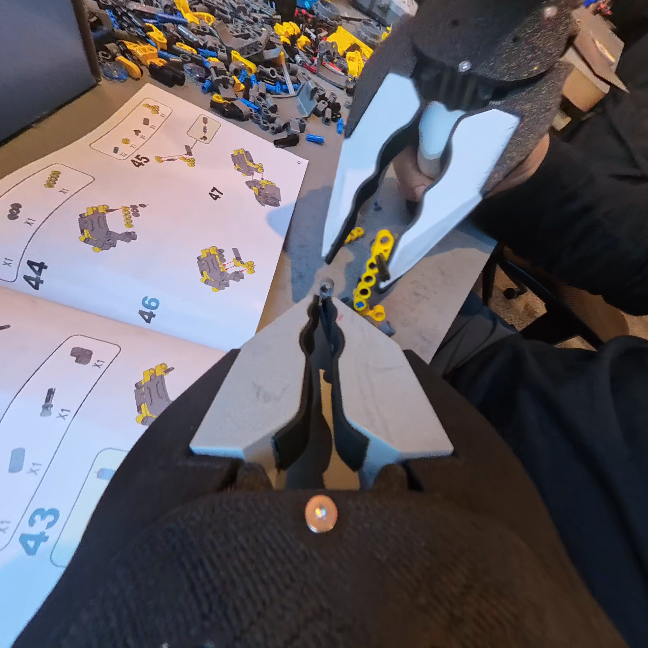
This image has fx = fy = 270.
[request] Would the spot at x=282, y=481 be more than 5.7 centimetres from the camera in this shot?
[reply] Yep
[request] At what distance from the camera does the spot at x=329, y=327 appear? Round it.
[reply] Approximately 13 centimetres
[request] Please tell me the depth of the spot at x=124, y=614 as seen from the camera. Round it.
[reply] Approximately 4 centimetres
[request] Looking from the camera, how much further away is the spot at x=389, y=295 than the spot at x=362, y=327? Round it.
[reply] Approximately 10 centimetres
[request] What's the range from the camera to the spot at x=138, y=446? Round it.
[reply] Approximately 6 centimetres
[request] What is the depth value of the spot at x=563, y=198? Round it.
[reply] Approximately 22 centimetres
